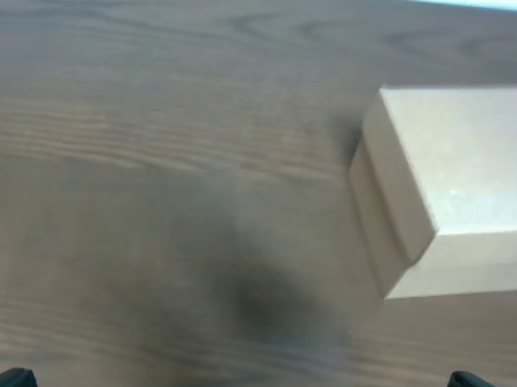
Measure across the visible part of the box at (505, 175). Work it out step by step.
True size ≈ 15.8 cm
Edges: (505, 88), (507, 289)
Size in pixels = sqrt((507 - 505)^2 + (289 - 88)^2) = 201 px
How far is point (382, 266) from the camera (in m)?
0.349
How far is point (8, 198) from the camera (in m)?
0.383
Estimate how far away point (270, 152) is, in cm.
42.7
